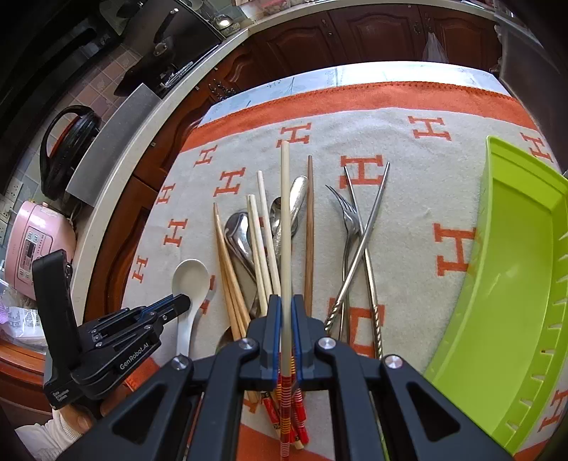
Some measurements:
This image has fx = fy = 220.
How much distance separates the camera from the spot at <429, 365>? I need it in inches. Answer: 4.5 inches
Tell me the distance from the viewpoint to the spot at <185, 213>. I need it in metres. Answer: 0.305 metres
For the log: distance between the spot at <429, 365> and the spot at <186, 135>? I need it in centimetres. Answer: 67.6 centimetres
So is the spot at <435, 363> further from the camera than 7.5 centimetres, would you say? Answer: yep
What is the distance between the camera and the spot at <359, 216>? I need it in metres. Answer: 0.183 metres
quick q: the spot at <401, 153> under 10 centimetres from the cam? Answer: nope
